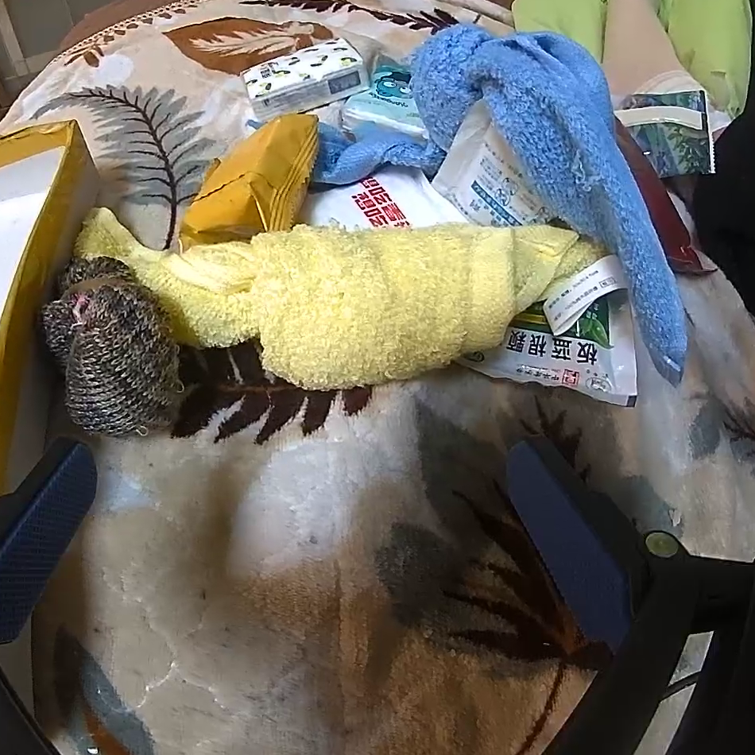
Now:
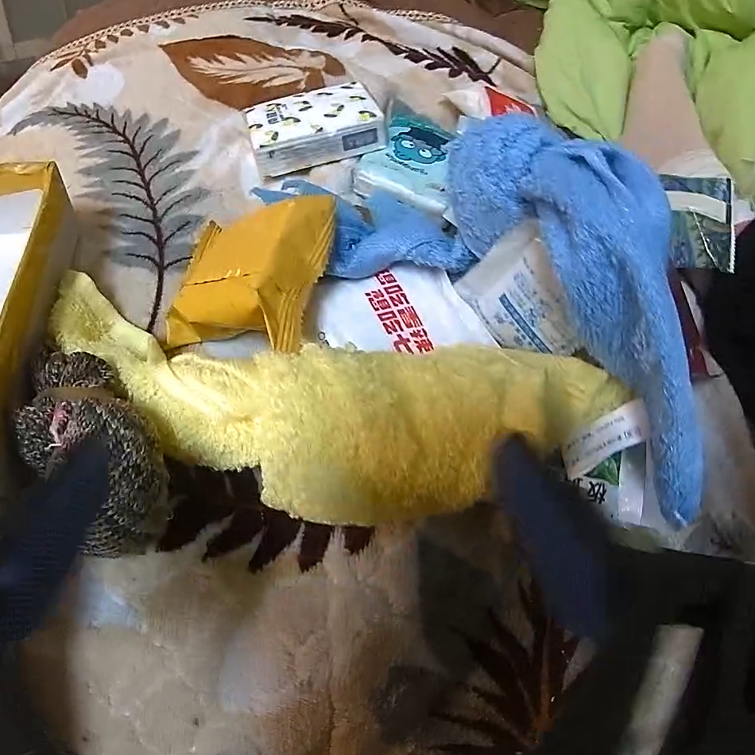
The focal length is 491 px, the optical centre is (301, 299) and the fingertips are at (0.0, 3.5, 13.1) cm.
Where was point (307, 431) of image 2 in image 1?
[296, 286]
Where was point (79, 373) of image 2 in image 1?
[100, 270]
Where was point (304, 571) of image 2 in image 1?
[307, 435]
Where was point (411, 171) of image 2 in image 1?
[392, 104]
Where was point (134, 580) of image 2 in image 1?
[150, 466]
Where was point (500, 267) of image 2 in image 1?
[466, 156]
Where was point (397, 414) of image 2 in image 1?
[373, 265]
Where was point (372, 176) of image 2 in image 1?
[358, 112]
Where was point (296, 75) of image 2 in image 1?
[288, 42]
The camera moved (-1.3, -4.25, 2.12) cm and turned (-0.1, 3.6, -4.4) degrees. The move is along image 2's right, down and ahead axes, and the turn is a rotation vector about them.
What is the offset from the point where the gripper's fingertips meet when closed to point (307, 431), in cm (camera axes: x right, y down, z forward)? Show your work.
In image 1: (296, 286)
Lens distortion: small
Without the rotation = (296, 286) rotated by (0.1, -3.6, 4.4) degrees = (266, 284)
Parallax in y = 284 - 431 = -147 px
Pixels from centre = 284 - 299 = -15 px
Depth = (focal length * move down - pixels from centre * move ahead) / parallax = (491 * (-4.25) - (-15) * 2.12) / (-147) = (-2086.75 - (-31.8)) / (-147) = -2054.95 / (-147) = 14.0 cm
Right of the camera = (x - centre x) * depth / focal length = (307 - 301) * 14.0 / 491 = 0.2 cm
Down from the camera = (y - centre y) * depth / focal length = (431 - 299) * 14.0 / 491 = 3.8 cm
Offset = (right, down, depth) - fingertips = (0.2, 3.8, 14.0) - (0.0, 3.5, 13.1) = (0.2, 0.3, 0.9) cm
Between the fingers? maybe
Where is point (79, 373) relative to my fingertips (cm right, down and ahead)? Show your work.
In image 1: (100, 270)
Lens distortion: too large to triangulate
Depth by eye ~ 15.0 cm
Right of the camera ~ -7.4 cm
Down from the camera ~ 2.5 cm
Offset = (right, down, depth) - fingertips = (-7.4, 2.5, 15.0) - (0.0, 3.5, 13.1) = (-7.4, -1.0, 1.9) cm
Between the fingers? no
